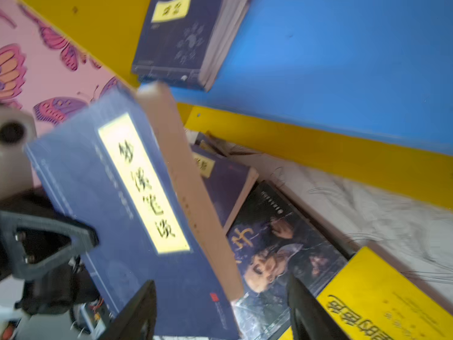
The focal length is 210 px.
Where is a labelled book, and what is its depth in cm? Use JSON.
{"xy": [113, 164], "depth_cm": 13.8}
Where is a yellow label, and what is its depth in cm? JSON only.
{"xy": [119, 136], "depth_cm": 12.8}
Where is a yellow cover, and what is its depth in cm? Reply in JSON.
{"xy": [395, 322], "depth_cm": 21.9}
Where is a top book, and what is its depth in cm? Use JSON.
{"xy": [190, 26], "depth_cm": 27.6}
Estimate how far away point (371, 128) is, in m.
0.165
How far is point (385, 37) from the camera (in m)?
0.180
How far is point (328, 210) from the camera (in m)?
0.295
